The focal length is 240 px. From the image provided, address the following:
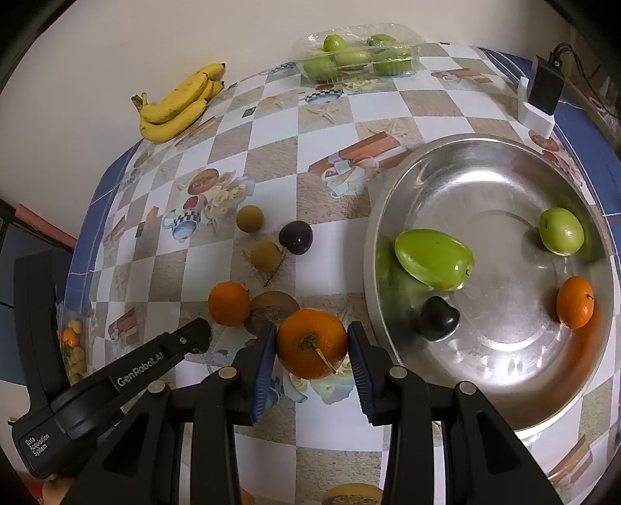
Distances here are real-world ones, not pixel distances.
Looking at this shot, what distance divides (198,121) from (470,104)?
0.451 meters

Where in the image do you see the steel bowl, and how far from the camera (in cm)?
(388, 218), 15.6 cm

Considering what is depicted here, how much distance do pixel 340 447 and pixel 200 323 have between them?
0.148 m

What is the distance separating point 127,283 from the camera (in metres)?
0.276

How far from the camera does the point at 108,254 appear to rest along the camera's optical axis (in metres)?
0.327

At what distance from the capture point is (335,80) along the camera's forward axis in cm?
26.6

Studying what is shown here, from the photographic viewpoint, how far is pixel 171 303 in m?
0.232

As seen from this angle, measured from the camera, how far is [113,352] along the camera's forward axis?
0.818 feet

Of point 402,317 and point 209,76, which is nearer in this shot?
point 402,317

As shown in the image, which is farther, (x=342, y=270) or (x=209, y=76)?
(x=209, y=76)

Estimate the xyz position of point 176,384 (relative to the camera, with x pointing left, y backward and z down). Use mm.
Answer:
(139, -198, 122)

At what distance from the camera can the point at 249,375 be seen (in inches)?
3.17

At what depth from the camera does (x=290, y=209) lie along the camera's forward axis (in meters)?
0.216

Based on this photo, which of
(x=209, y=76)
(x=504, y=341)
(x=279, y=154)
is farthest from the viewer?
(x=209, y=76)

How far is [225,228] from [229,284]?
0.258 feet

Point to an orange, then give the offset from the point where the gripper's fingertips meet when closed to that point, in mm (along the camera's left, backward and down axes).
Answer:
(311, 344), offset (0, 21, 0)

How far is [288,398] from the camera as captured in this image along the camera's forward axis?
16.5 centimetres

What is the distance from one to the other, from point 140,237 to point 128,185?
20.2cm

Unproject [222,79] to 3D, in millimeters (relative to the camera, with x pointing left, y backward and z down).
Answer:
(182, -360, -395)
